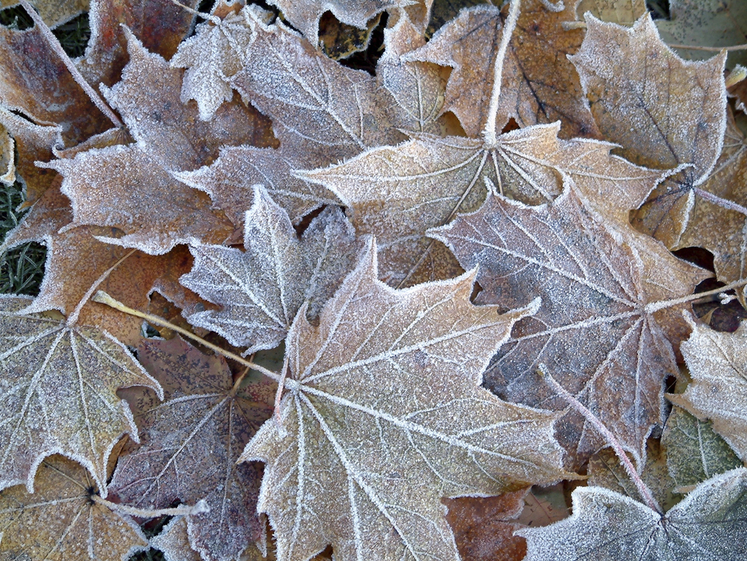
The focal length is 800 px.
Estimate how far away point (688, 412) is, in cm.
29.9
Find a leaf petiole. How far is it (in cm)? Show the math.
Position in the image: (181, 330)
Edge pixels: (94, 295), (279, 377)
Apparent size = √((279 − 94)² + (377 − 295)²) = 202 px
Actual size ≈ 7.5 cm
Depth = focal length × actual size / apparent size = 800 × 7.5 / 202 = 29.7 cm
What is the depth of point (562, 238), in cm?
28.7
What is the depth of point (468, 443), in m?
0.275
